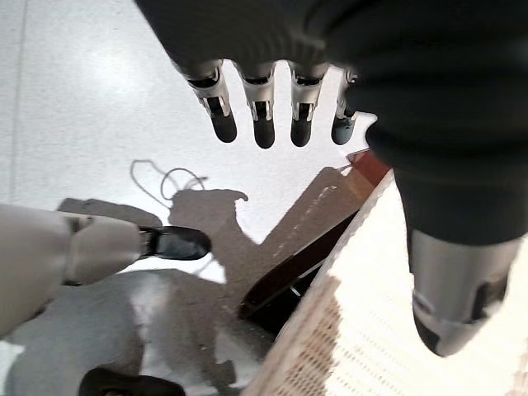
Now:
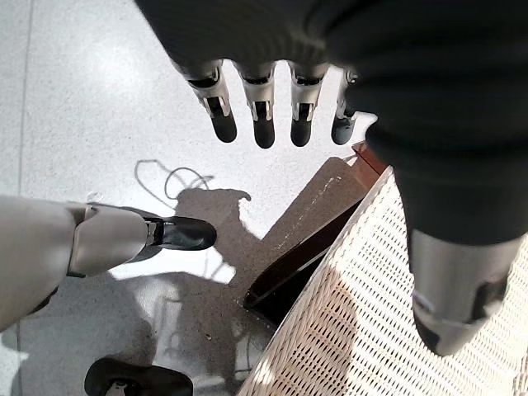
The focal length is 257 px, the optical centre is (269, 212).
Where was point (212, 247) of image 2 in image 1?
[206, 257]
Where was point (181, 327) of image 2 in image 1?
[174, 337]
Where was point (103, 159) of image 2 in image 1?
[97, 169]
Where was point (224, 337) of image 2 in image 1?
[218, 347]
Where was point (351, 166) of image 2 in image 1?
[346, 176]
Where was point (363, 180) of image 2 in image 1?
[358, 190]
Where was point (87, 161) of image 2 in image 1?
[81, 171]
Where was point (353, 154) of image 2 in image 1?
[347, 164]
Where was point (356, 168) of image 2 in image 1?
[351, 178]
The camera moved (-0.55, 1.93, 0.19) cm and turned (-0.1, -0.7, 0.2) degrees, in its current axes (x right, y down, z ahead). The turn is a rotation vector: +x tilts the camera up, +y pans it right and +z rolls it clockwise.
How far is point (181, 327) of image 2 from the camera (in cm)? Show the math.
In image 1: (174, 337)
Lens distortion: small
Corrected for the turn = (174, 337) rotated by (0.1, 0.7, -0.2) degrees = (178, 336)
Shift in y = 336 - 327 = 9 px, too small to triangulate
Depth by eye ≈ 52.8 cm
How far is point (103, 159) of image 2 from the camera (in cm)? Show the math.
In image 1: (97, 169)
Lens distortion: small
Corrected for the turn = (97, 169) rotated by (0.1, 0.7, -0.2) degrees = (101, 169)
Shift in y = 169 - 159 = 10 px
Pixels from centre = 169 - 212 = -43 px
Depth = (focal length * move down - pixels from centre * move ahead) / shift = (257 * 1.93 - (-43) * 0.19) / 10 = (496.01 - (-8.17)) / 10 = 504.18 / 10 = 50.4 cm
